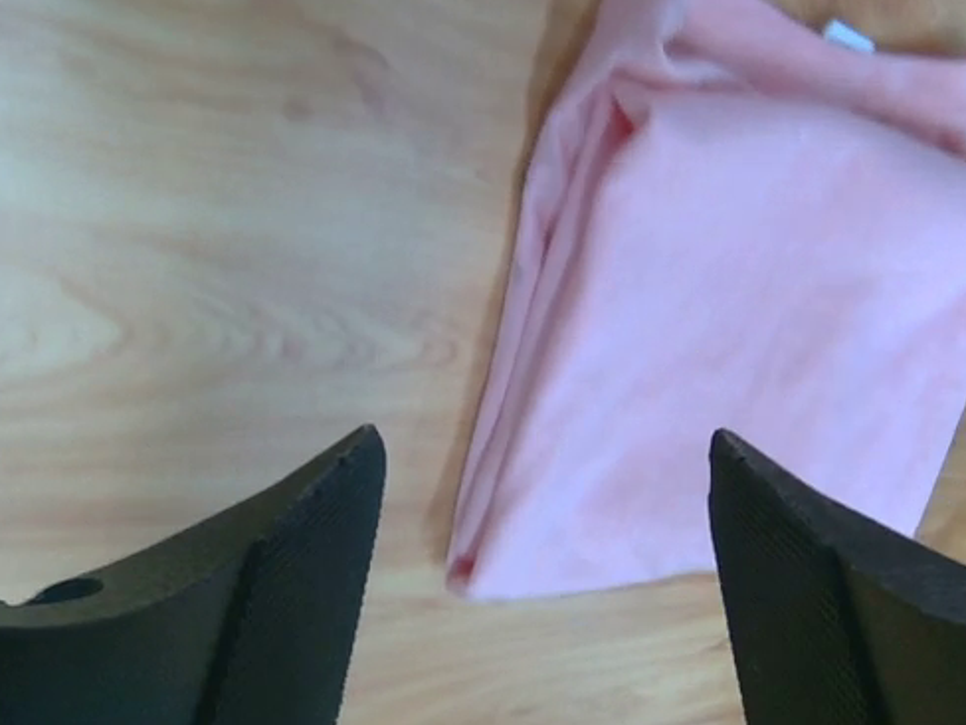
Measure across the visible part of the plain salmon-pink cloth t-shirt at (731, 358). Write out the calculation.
Real size: about 23.3 cm
Edge pixels: (643, 581), (854, 51)
Size in the image = sqrt((854 - 643)^2 + (581 - 51)^2) = 570 px
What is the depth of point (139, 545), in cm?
25.0
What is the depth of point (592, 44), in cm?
22.7
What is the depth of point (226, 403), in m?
0.238
